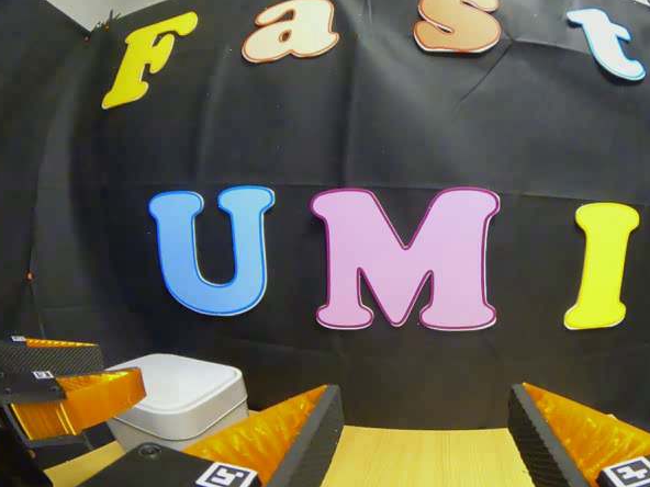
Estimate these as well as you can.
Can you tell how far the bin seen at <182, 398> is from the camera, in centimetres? It's 38.5 cm away.
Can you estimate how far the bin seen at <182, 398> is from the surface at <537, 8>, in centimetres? About 113.6 cm, straight-line.
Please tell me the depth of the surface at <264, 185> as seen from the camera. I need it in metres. Roughly 0.697 m.
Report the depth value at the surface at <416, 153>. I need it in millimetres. Its depth is about 614 mm.
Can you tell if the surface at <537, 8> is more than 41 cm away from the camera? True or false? True
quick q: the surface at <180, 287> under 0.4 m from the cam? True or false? False
